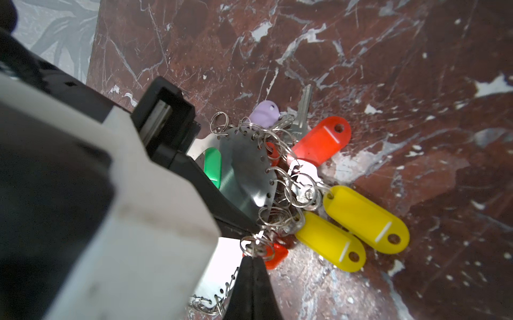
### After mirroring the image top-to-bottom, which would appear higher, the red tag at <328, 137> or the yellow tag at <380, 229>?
the yellow tag

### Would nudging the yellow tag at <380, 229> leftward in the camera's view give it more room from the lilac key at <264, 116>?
no

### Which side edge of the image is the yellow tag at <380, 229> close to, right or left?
right

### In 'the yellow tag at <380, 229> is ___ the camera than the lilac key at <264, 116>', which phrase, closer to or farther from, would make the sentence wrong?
farther from

